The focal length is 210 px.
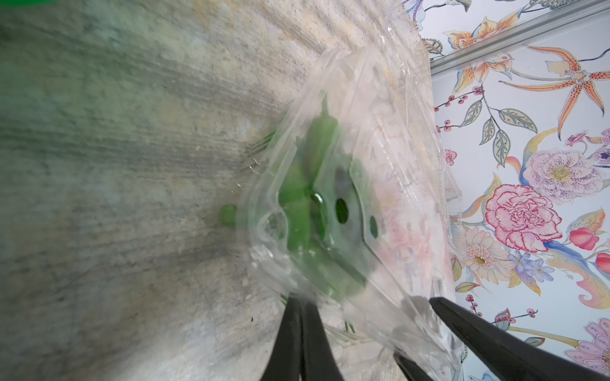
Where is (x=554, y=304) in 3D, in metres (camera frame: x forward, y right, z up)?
(0.500, 0.592, -0.262)

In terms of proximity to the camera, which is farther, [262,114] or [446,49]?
[446,49]

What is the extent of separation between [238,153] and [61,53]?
0.08m

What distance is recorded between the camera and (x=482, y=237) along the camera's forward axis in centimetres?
58.7

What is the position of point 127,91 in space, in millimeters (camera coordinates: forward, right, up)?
(94, -77, 39)

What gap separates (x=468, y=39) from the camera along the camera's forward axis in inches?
22.03

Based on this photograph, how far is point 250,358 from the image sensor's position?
129 mm

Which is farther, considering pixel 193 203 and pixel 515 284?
pixel 515 284

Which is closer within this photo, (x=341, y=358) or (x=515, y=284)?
(x=341, y=358)

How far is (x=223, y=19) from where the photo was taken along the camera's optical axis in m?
0.13

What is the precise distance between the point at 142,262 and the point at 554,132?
2.604 feet

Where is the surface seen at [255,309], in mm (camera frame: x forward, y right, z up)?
(134, -29, -72)

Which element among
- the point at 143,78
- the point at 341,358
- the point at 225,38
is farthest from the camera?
the point at 341,358

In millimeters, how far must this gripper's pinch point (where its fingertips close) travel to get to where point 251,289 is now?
50

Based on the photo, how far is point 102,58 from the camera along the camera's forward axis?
0.292 feet

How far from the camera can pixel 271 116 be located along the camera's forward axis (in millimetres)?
155

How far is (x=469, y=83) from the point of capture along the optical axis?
0.61 meters

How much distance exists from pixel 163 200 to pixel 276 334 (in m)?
0.11

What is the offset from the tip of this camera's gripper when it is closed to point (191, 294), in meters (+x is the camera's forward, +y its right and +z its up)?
(0.012, -0.056, -0.001)

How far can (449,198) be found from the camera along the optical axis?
2.092 feet

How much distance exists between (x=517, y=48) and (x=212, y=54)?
0.77 metres

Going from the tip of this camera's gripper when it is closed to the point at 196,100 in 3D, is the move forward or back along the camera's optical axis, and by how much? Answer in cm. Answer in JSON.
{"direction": "forward", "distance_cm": 2.1}

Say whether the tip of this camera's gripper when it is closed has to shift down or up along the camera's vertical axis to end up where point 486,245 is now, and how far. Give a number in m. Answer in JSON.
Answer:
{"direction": "down", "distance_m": 0.103}

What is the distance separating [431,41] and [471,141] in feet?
0.92

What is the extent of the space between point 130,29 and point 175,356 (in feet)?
0.47

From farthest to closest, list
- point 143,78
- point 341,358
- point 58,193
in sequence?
point 341,358, point 143,78, point 58,193

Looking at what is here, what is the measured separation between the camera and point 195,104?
0.12 m
